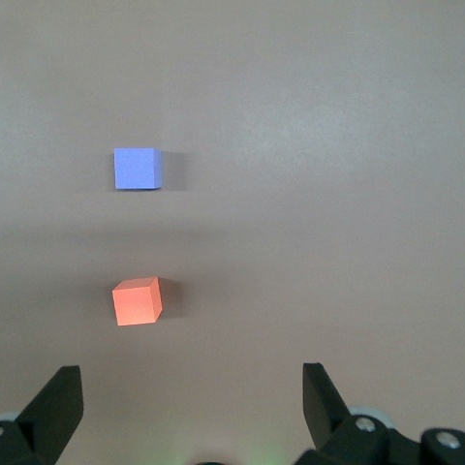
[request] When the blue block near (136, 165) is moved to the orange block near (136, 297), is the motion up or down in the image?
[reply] down
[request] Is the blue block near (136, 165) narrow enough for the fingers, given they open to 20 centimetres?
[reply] yes
